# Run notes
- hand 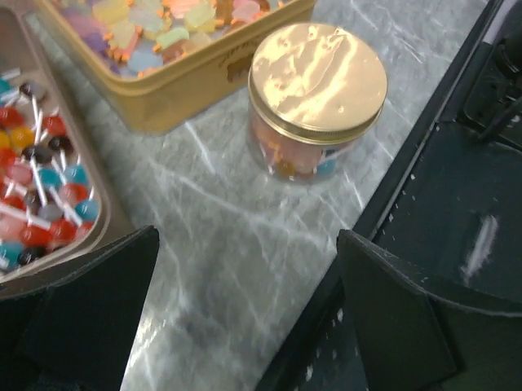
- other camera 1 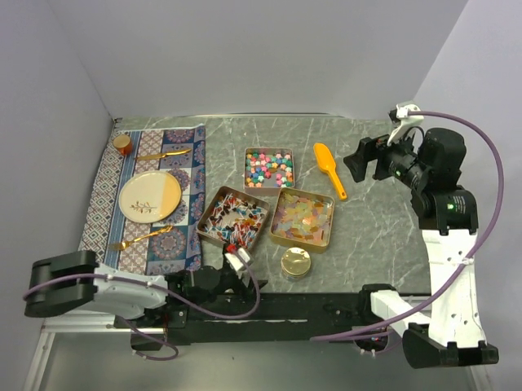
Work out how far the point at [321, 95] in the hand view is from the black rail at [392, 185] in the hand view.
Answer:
around 100 millimetres
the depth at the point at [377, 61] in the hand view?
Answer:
around 196 millimetres
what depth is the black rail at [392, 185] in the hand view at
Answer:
around 243 millimetres
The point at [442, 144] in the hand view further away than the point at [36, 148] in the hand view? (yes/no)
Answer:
yes
